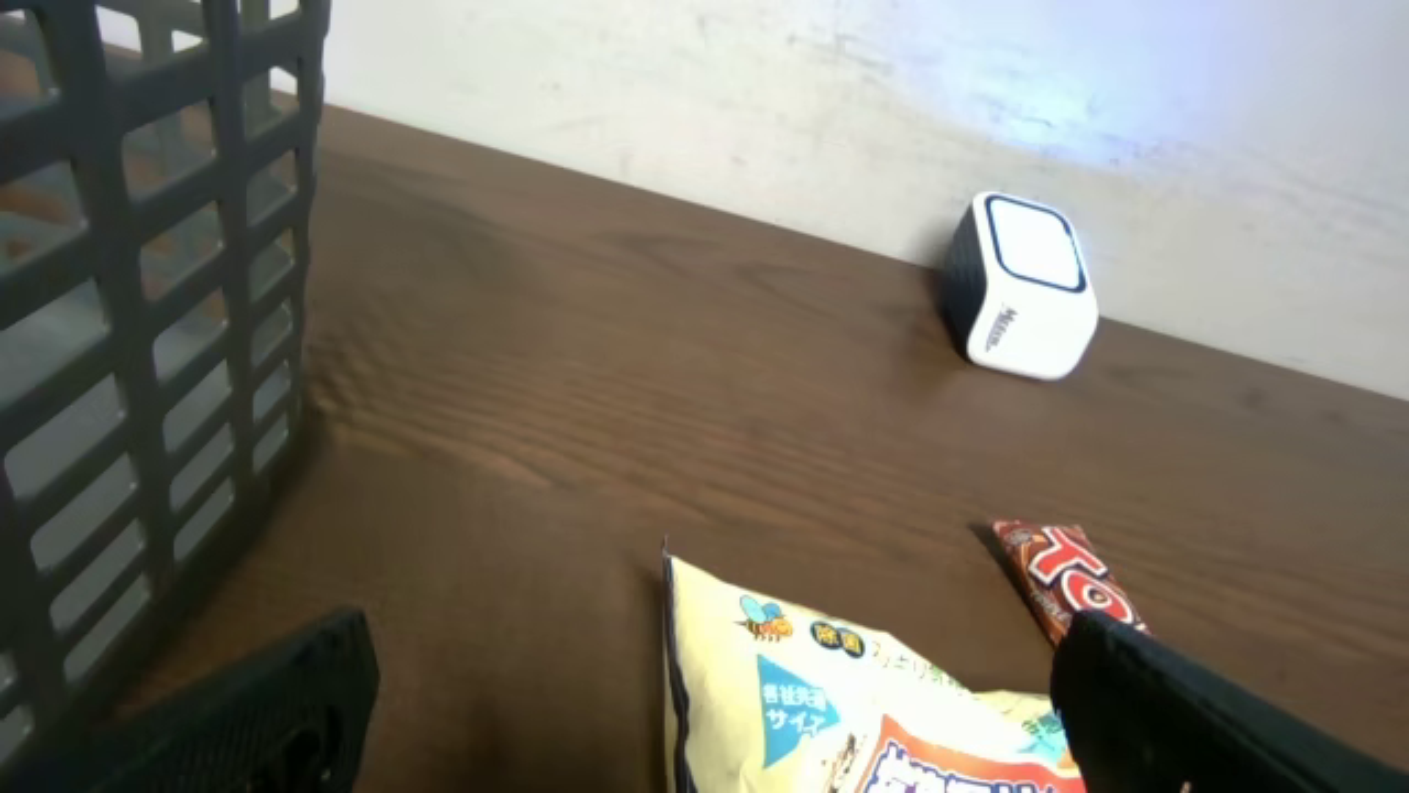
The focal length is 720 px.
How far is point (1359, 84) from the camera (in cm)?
51.3
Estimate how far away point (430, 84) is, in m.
0.532
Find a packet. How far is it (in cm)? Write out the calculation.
Pixel: (1068, 584)
Edge pixels: (1029, 603), (1098, 560)
Size in the image = sqrt((1098 - 1029)^2 + (603 - 560)^2) = 81 px
True size: about 3.9 cm
Distance = focal length * true size / size in the image = 720 * 3.9 / 81 = 34.7 cm
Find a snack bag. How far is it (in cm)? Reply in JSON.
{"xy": [809, 705], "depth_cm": 20.0}
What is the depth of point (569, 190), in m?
0.534
